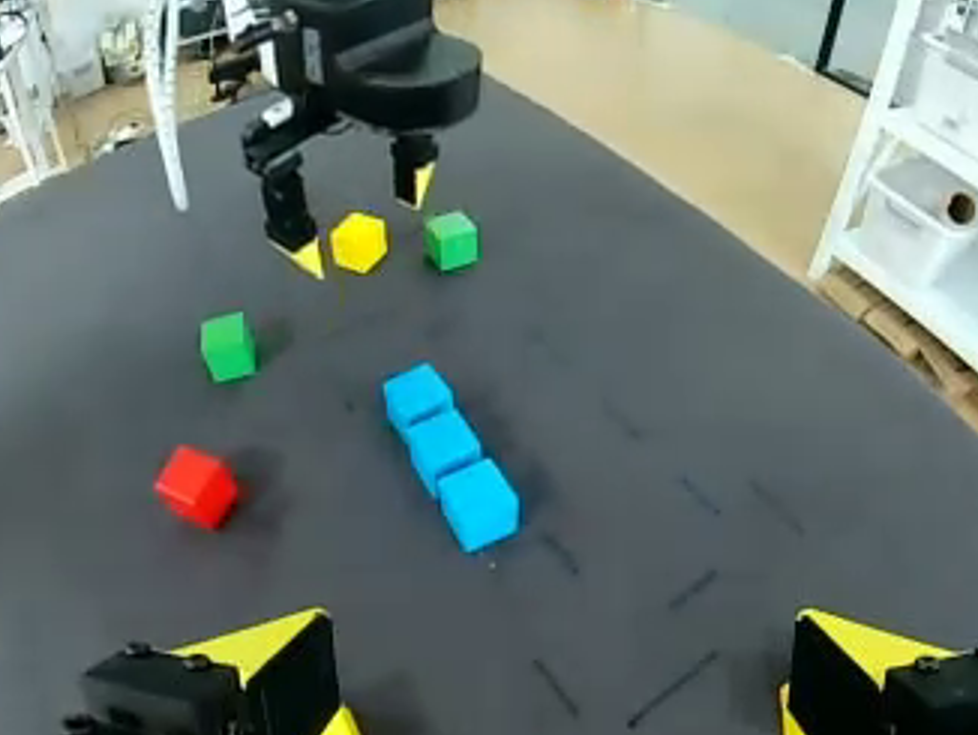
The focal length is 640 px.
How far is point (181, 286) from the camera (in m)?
0.426
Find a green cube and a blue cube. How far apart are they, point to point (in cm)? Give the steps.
Green cube: at (451, 232), depth ≈ 44.3 cm
Blue cube: at (478, 496), depth ≈ 30.2 cm
Gap across the image ≈ 17.5 cm
Depth gap = 44.3 − 30.2 = 14.1 cm
Straight-line distance = √(gap across the image² + depth gap²) = √(17.5² + 14.1²) = 22.5 cm
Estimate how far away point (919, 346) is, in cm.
151.7
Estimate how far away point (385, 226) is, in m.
0.492
